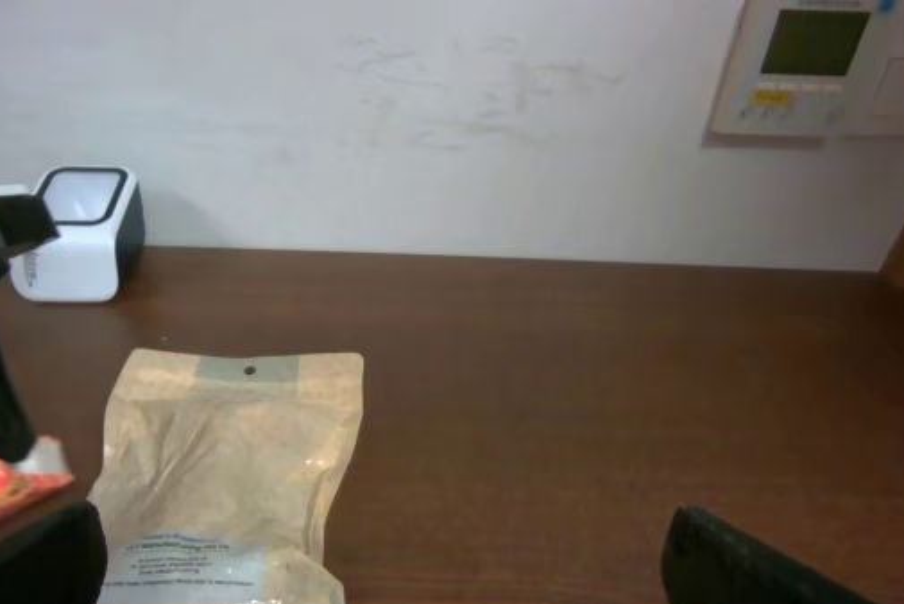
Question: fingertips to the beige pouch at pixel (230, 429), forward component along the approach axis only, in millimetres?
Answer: It's 201 mm.

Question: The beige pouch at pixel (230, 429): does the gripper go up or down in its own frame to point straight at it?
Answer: Go down.

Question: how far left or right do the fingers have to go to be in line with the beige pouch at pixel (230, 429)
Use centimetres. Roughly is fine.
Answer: 9 cm to the left, more or less.

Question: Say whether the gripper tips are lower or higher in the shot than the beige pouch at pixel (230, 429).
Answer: In the shot, the gripper tips appear lower than the beige pouch at pixel (230, 429).

